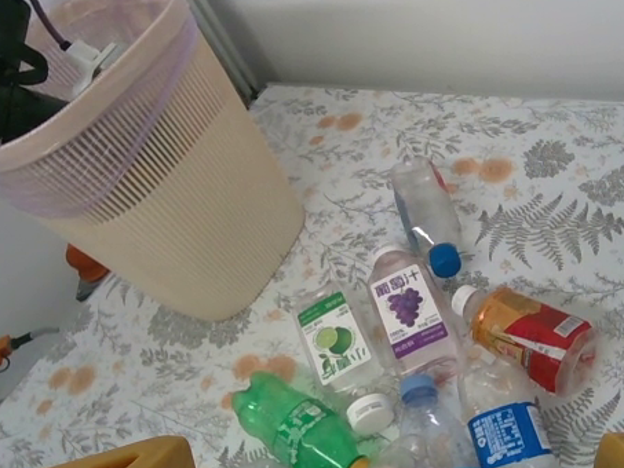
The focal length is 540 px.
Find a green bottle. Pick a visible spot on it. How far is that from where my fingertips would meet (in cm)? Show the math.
Where the fingertips would meet: pixel (394, 462), depth ≈ 9.4 cm
Green bottle: pixel (309, 438), depth ≈ 45.1 cm
Forward = object depth − fingertip depth = 45.1 − 9.4 = 35.7 cm
Right of the fingertips ≈ -6.9 cm
Down from the fingertips ≈ 11.1 cm
Total distance = √(forward² + right² + down²) = √(35.7² + (-6.9)² + 11.1²) = 38.0 cm
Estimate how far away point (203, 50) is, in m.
0.511
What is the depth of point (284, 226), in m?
0.660
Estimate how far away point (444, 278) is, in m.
0.563
